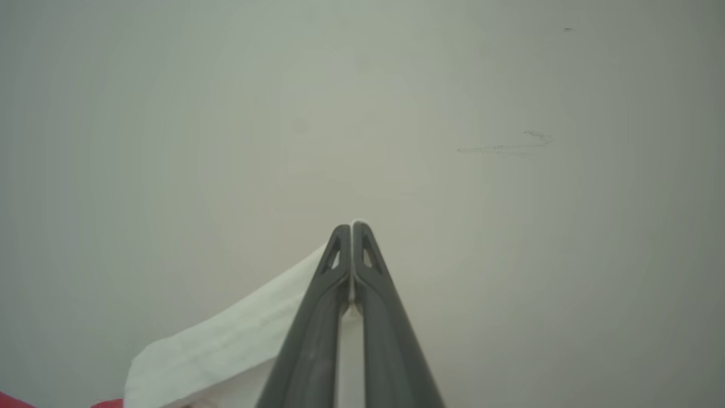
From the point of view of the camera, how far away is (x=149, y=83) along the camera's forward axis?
0.28 metres

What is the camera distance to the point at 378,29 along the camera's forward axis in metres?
0.27

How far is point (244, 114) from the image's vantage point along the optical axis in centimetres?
28.9

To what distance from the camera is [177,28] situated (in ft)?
0.91

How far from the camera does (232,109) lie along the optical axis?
287mm

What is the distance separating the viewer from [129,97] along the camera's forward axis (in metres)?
0.28

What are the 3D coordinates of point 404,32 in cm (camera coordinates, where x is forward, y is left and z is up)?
(26.6, -4.0, 19.0)

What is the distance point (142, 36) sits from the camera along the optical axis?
27.9cm

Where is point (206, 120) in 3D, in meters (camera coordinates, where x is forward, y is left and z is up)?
(0.290, 0.168, 0.112)

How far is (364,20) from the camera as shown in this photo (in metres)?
0.27

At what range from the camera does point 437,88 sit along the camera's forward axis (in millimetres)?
272
